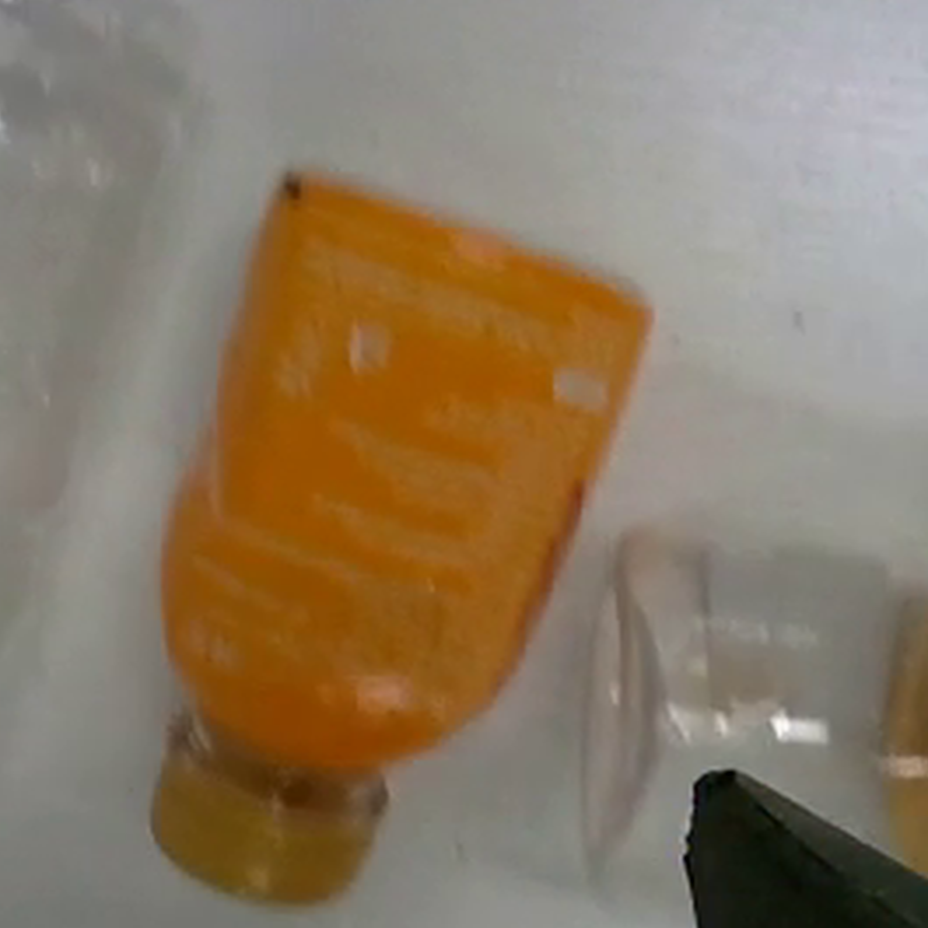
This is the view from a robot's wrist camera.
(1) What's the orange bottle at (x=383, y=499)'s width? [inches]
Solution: Roughly 2.3 inches.
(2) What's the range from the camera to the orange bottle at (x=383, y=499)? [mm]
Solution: Roughly 200 millimeters.
